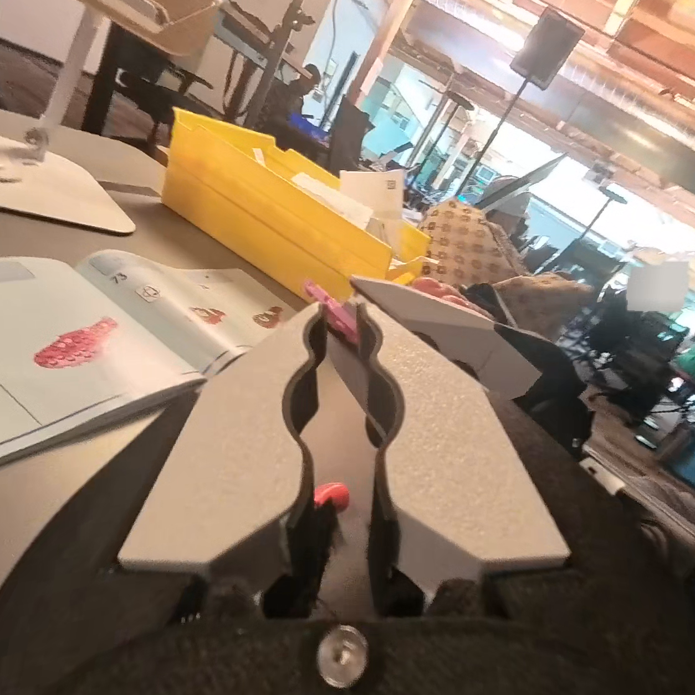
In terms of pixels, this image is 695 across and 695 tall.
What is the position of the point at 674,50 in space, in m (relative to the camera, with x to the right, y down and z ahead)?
(3.431, -3.094, 4.733)

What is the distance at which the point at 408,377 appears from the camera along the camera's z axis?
10.1cm

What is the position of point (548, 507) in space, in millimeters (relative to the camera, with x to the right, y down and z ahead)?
(32, 26, 71)

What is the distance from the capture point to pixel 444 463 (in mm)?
79

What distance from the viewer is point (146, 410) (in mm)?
229

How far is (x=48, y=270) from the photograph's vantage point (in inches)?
10.57

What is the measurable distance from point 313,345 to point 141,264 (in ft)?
0.836

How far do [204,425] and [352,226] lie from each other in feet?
1.241

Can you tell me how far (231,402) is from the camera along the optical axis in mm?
92

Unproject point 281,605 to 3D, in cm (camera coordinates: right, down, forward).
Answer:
(-2.6, 10.4, 17.6)

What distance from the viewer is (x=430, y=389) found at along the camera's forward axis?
9.7 cm

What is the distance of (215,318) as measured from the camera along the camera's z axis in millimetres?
320

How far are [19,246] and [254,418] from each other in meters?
0.293

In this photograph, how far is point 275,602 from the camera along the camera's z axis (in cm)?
17.6

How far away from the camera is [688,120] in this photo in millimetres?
4810

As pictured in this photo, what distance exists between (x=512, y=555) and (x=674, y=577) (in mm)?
22
